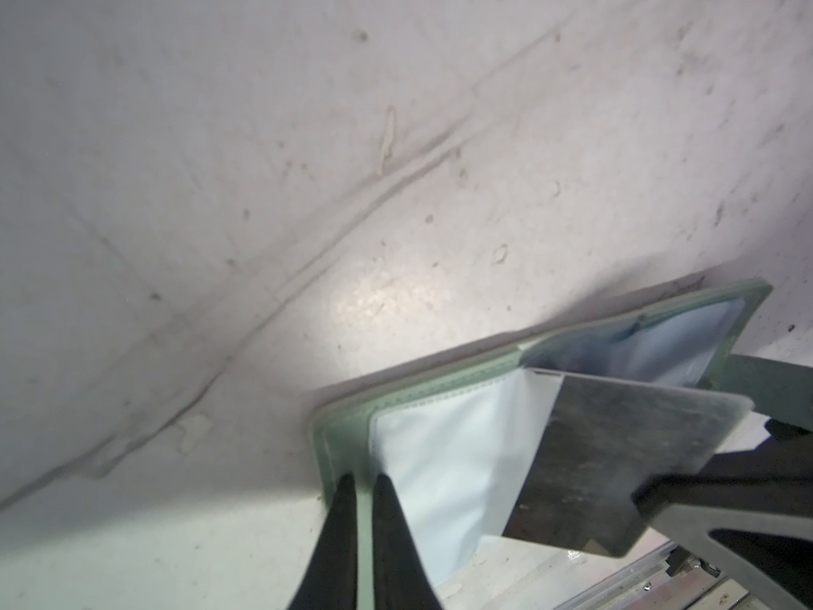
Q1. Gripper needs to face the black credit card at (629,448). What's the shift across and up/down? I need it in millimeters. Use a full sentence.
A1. For the TCP to aim directly at the black credit card at (629,448), the required in-plane correction is 79 mm to the right and 3 mm up.

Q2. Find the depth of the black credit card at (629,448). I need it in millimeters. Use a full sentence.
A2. The camera sees the black credit card at (629,448) at a depth of 104 mm.

